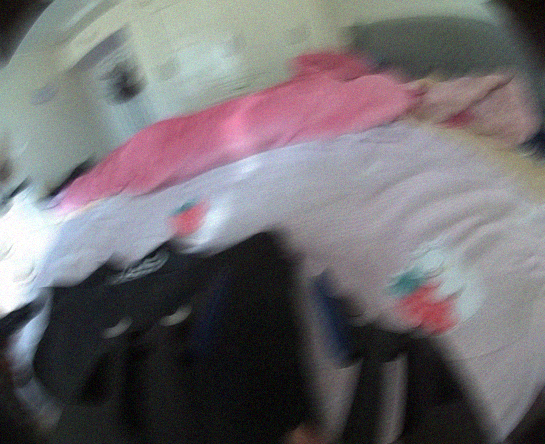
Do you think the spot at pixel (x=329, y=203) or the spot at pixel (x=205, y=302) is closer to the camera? spot at pixel (x=205, y=302)
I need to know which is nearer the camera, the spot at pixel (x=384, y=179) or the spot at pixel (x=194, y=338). spot at pixel (x=194, y=338)
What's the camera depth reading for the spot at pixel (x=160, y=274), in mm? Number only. 208
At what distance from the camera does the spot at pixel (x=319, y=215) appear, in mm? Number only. 224
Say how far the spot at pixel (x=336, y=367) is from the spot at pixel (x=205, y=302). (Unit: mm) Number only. 103
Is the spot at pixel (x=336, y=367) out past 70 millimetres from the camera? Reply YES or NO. YES
